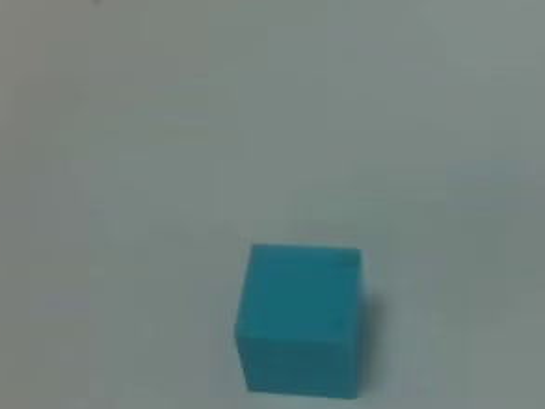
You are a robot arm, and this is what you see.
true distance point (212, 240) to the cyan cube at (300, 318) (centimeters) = 8.6
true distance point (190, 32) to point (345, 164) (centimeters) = 11.4
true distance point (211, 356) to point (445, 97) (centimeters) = 16.7
